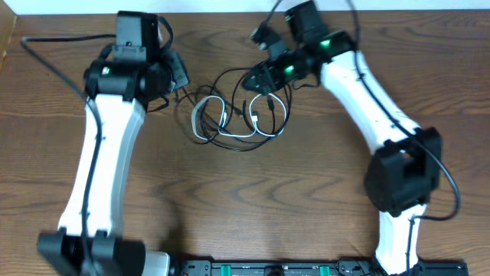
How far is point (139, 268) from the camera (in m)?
0.482
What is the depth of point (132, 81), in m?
0.459
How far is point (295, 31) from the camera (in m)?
0.669
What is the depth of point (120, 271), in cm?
41.5
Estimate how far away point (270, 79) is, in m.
0.720
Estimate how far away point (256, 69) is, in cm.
72.6
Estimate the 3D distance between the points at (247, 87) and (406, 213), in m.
0.416
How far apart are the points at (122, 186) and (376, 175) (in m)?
0.357
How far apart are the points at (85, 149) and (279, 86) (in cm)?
42.1
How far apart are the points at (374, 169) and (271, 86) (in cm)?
29.7
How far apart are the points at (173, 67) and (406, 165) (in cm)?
42.6
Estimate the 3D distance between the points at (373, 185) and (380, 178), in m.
0.041
